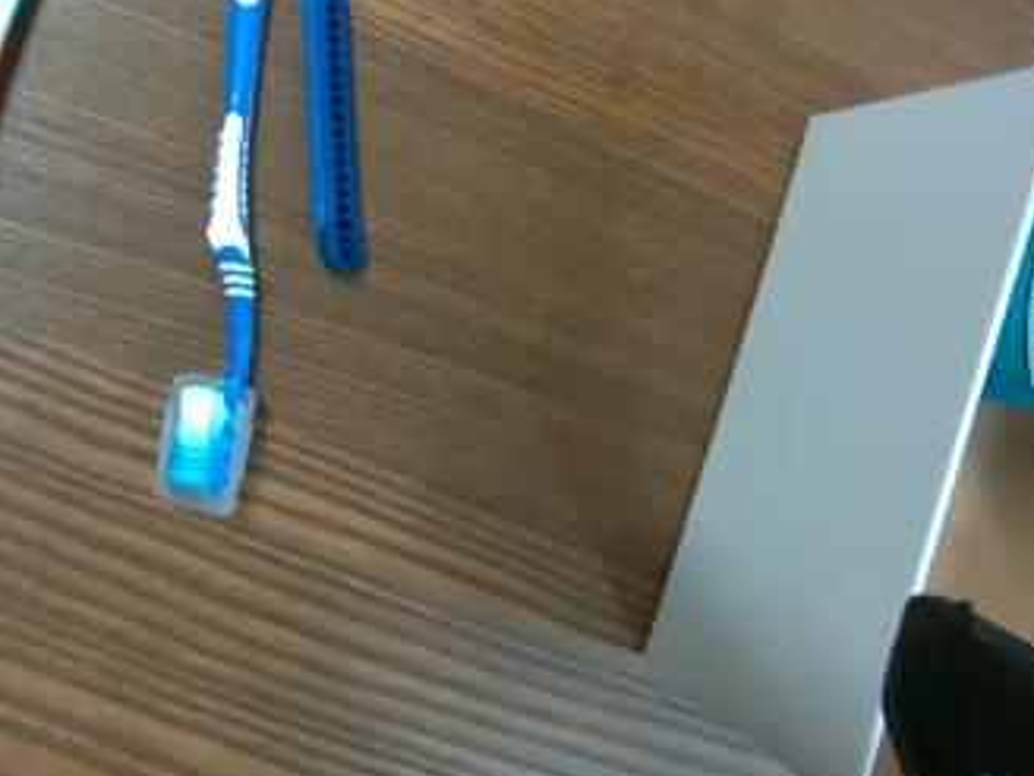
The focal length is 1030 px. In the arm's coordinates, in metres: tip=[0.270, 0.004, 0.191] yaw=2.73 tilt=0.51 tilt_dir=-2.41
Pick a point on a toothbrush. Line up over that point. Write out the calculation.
Toothbrush: pixel (215, 405)
Going straight down, the gripper lands at: (236, 408)
Offset right in the image ≈ -0.006 m
Offset up in the image ≈ 0.001 m
Image right, in the arm's axes = (cos(yaw), sin(yaw)) = (cos(2.73), sin(2.73)) = (-0.916, 0.400)
Image up, in the arm's axes = (-sin(yaw), cos(yaw)) = (-0.400, -0.916)
Move = offset right × image right + offset up × image up = -0.006 × (-0.916, 0.400) + 0.001 × (-0.400, -0.916) = (0.005, -0.003) m
Target = tip + move = (0.270, 0.004) + (0.005, -0.003) = (0.275, 0.001) m
Distance to move = √(0.005² + (-0.003)²) = 0.006 m
Lined up already (within 0.02 m)? 0.006 < 0.02, so yes
